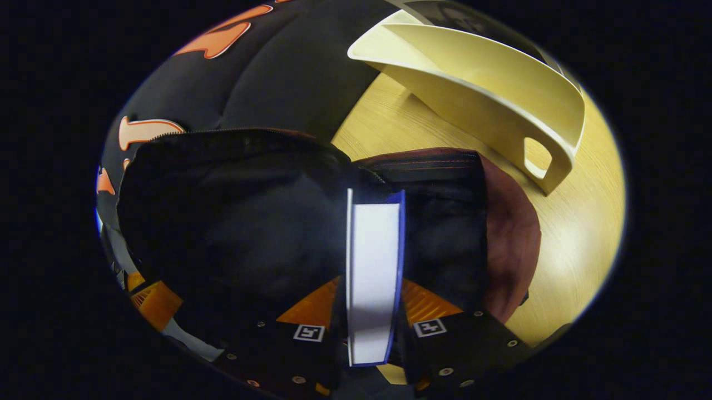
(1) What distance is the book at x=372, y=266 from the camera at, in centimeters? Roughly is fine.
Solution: roughly 10 cm
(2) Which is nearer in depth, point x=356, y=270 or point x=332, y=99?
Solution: point x=356, y=270
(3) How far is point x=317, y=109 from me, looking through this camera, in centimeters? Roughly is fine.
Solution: roughly 38 cm
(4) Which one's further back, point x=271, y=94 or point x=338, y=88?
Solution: point x=338, y=88
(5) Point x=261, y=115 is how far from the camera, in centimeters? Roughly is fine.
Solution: roughly 31 cm
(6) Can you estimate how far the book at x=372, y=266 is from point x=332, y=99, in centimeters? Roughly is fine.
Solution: roughly 45 cm
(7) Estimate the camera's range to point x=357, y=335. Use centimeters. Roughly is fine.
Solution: roughly 9 cm
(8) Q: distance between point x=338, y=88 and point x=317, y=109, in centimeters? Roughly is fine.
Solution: roughly 8 cm
